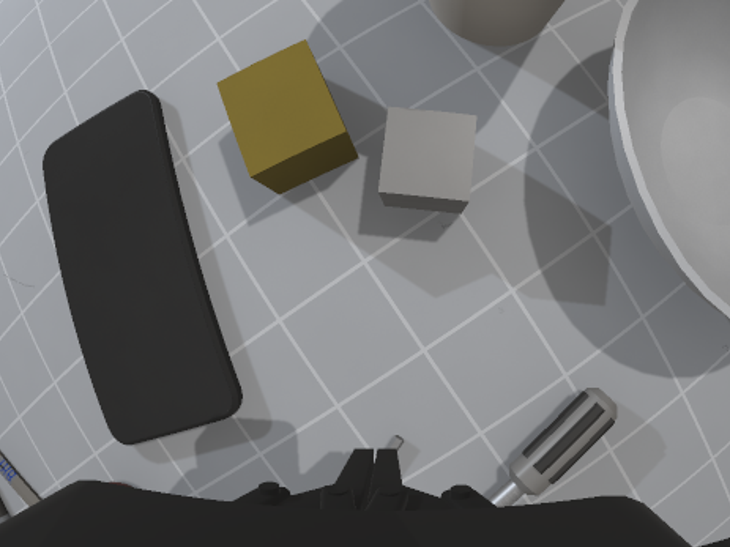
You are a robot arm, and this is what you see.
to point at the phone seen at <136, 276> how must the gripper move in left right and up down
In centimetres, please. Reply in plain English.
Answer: 10 cm to the left and 6 cm up to line up with the phone seen at <136, 276>.
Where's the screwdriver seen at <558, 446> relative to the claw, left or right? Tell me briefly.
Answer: From what I can see, right.
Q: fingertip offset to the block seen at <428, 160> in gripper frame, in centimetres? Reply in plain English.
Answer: 2 cm to the right, 10 cm up and 2 cm forward in the gripper frame.
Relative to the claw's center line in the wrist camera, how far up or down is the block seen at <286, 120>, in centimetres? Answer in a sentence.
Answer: That's 11 cm up, gripper frame.
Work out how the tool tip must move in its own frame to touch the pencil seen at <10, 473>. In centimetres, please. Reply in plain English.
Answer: 21 cm to the left, 5 cm down and 5 cm forward in the hand's frame.
